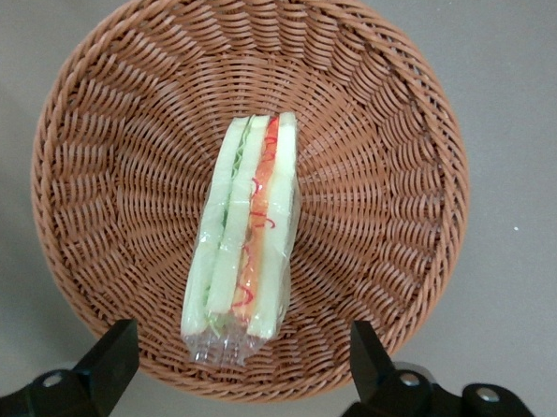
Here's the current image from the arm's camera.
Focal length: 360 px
Prompt: If I'm looking through this camera, how far away is the surface at x=493, y=202, in inches? Digits only.
Response: 11.1

Prompt: Do you think the surface at x=71, y=197 or the wrapped triangular white-bread sandwich at pixel x=245, y=234 is closer to the camera?
Response: wrapped triangular white-bread sandwich at pixel x=245, y=234

Prompt: How far would I have to move to get from the surface at x=3, y=237 to the wrapped triangular white-bread sandwich at pixel x=245, y=234 in a straight line, in inches? Digits only.
Response: 10.0

Prompt: Tell me the distance from the viewpoint to the surface at x=229, y=269. Use inches. Digits only.
Response: 7.4

